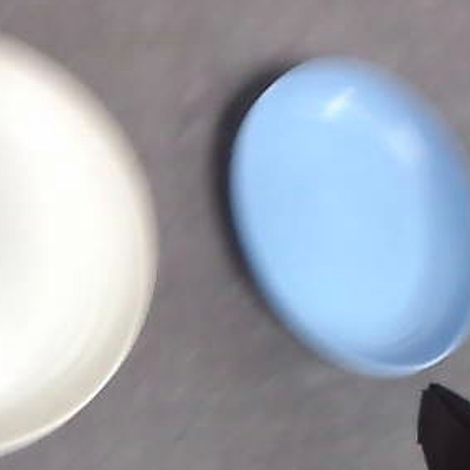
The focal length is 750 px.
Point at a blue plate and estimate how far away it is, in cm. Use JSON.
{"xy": [358, 213], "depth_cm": 49.0}
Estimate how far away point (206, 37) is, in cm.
48.0
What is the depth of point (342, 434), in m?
0.445
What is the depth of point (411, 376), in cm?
48.5
